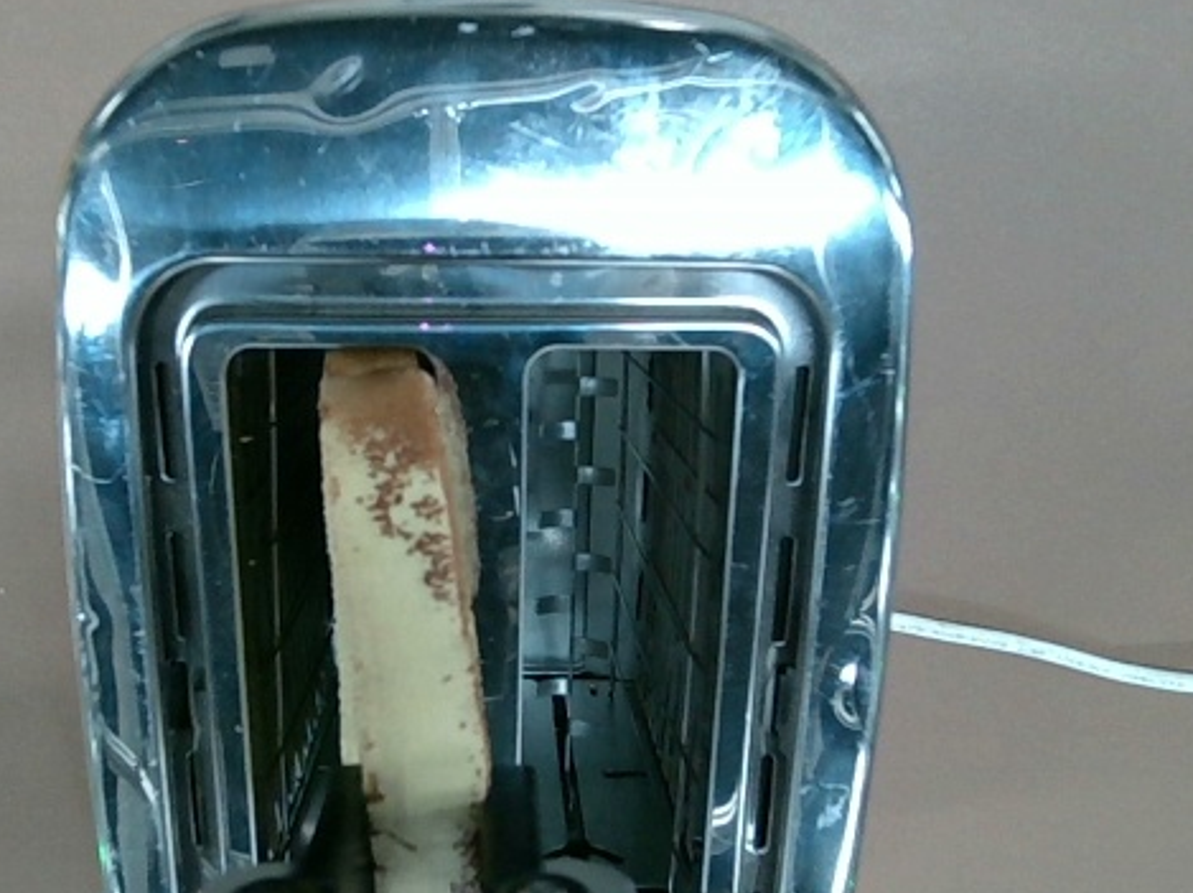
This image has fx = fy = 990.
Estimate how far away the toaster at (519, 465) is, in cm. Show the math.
Physical size ≈ 14.8 cm
Endpoints: (64, 455), (898, 474)
Size in the image = √((898 − 64)² + (474 − 455)²) = 834 px
Distance = focal length × physical size ÷ size in the image = 990 × 14.8 ÷ 834 = 17.6 cm
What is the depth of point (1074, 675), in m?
0.379
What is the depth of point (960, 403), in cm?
35.3
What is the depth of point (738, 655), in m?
0.191
